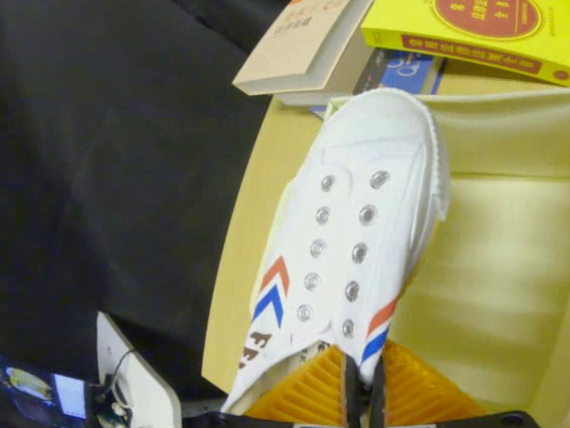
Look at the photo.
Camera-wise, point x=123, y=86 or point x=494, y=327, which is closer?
Point x=494, y=327 is closer to the camera.
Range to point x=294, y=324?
141 millimetres or so.
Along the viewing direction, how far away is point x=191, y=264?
I'd estimate 974 millimetres.
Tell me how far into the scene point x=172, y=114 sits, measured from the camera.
Around 794 millimetres.
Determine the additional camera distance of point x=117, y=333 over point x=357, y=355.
Point x=117, y=333 is 705 millimetres farther back.
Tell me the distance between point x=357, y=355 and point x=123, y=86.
Just about 837 millimetres.
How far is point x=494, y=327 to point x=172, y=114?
856 millimetres
